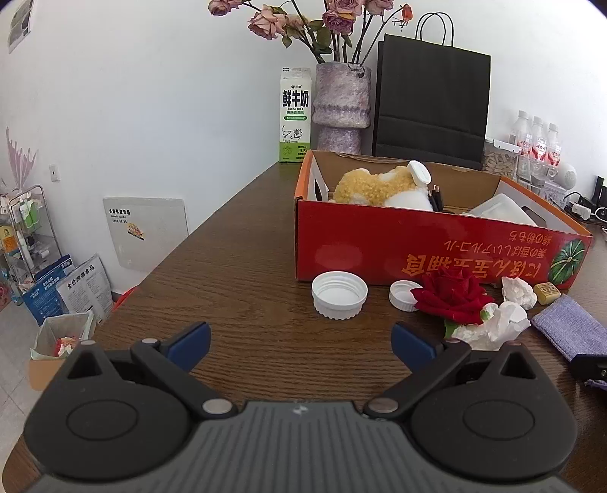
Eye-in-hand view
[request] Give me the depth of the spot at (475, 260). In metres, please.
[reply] 0.208 m
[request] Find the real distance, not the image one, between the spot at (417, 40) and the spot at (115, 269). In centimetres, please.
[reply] 141.7 cm
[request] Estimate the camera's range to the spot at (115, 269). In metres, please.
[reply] 1.122 m
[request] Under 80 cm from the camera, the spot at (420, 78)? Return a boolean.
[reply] true
